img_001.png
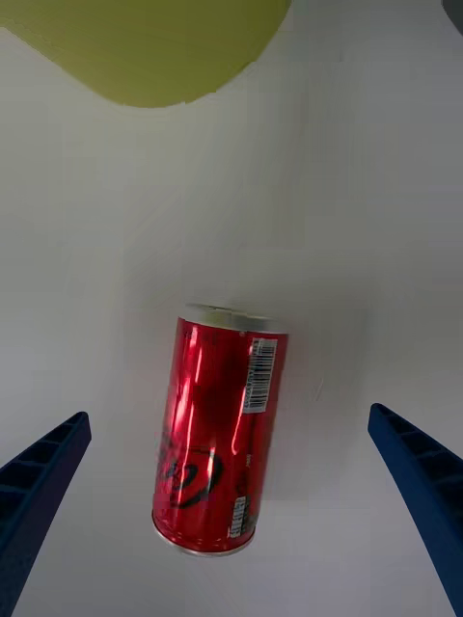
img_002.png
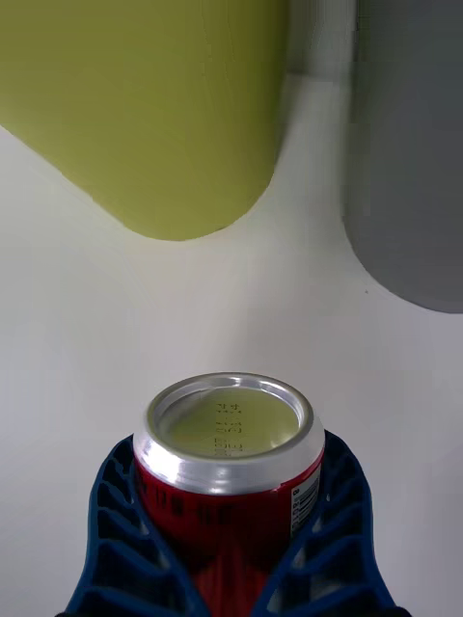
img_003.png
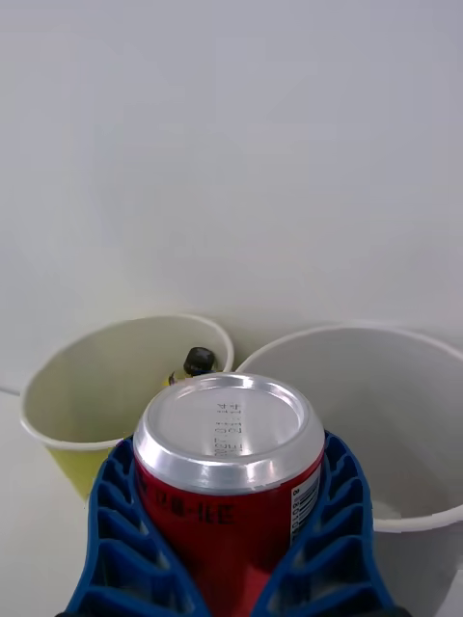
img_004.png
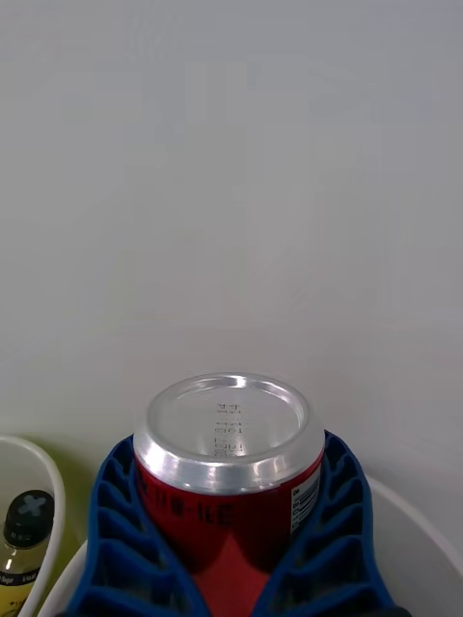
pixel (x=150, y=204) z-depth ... 201 mm
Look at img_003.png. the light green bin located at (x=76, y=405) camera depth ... 409 mm
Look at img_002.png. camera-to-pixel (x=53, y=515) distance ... 262 mm
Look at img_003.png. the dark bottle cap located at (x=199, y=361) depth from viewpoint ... 398 mm
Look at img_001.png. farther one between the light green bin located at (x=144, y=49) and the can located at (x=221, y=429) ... the light green bin
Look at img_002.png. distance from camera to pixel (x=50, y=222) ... 328 mm
